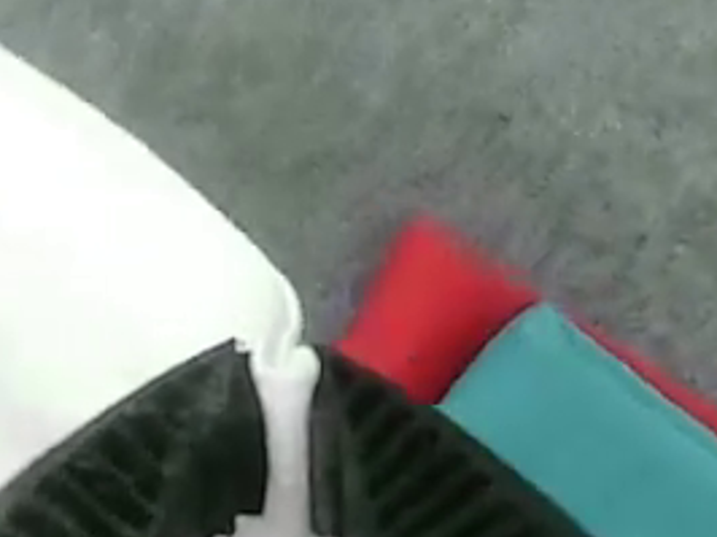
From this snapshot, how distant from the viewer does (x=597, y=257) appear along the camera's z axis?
28.2 cm

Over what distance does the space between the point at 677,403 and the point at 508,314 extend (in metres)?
0.049

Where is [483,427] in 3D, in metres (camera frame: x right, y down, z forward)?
(0.025, 0.032, 0.250)

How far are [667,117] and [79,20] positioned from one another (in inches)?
5.33

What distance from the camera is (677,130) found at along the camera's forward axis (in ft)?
0.941

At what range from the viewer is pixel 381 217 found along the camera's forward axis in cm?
26.9

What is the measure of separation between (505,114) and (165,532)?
0.612 feet

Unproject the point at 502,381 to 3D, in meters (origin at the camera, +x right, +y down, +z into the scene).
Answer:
(0.029, 0.023, 0.249)

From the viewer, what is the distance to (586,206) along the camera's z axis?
11.07 inches

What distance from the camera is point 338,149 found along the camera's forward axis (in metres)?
0.267

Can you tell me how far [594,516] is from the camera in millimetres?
253

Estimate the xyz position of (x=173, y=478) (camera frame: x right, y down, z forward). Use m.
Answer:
(-0.017, 0.019, 0.111)

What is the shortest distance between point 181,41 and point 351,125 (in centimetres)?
4.1

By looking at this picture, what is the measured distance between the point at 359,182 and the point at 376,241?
0.53 inches

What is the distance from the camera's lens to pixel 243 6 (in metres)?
0.261

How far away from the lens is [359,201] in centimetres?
26.8

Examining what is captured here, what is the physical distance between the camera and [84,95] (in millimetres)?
253

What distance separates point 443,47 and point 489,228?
0.137 ft
